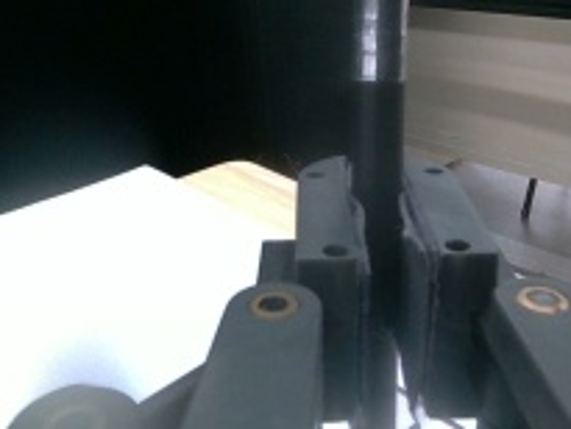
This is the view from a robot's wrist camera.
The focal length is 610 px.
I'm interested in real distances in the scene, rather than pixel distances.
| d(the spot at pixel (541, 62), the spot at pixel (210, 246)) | 1.17 metres |
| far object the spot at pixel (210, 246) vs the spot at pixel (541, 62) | the spot at pixel (541, 62) |
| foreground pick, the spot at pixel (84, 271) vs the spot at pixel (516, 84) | the spot at pixel (84, 271) |
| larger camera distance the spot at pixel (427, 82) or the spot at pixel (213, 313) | the spot at pixel (427, 82) |
